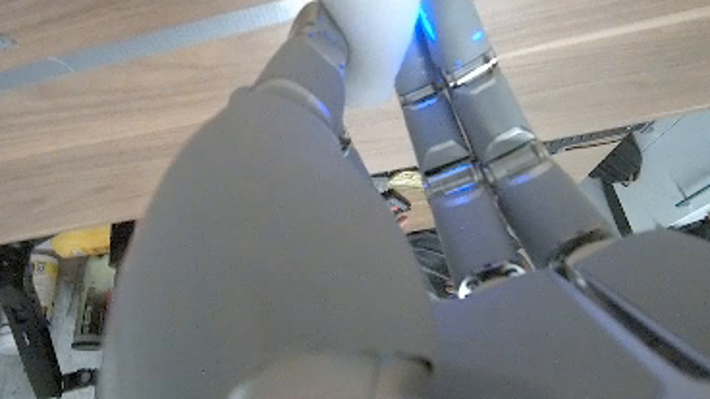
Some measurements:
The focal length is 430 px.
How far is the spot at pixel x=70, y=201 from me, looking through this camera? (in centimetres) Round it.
Roughly 45 centimetres from the viewpoint.

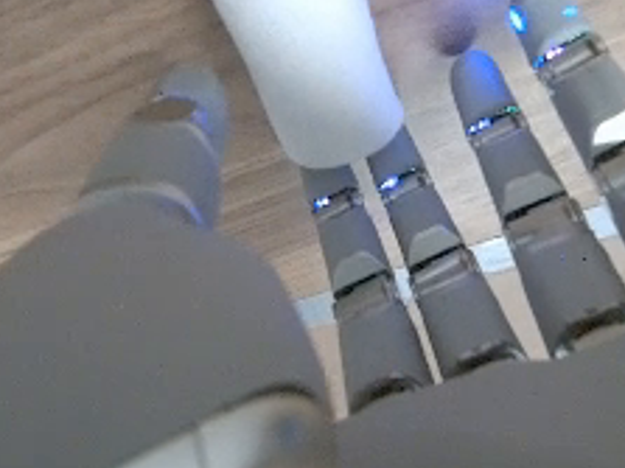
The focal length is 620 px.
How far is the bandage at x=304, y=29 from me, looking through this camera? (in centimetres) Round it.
Roughly 14 centimetres from the viewpoint.

